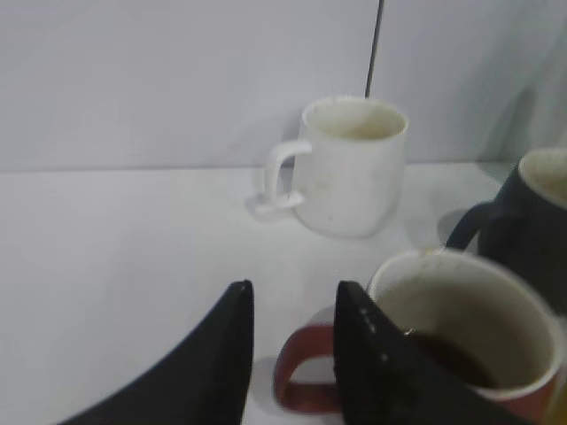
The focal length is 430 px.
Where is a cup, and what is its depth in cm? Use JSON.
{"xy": [449, 296], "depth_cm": 22.7}
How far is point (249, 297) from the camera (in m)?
0.11
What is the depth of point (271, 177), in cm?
32.5
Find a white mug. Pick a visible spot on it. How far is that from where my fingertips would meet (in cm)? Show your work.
Where the fingertips would meet: at (293, 326), depth ≈ 12.0 cm
White mug: at (347, 150), depth ≈ 30.5 cm
Forward = object depth - fingertip depth = 30.5 - 12.0 = 18.5 cm
Right of the fingertips ≈ 4.2 cm
Down from the fingertips ≈ -6.8 cm
Total distance = √(forward² + right² + down²) = √(18.5² + 4.2² + (-6.8)²) = 20.2 cm
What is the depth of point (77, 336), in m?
0.26
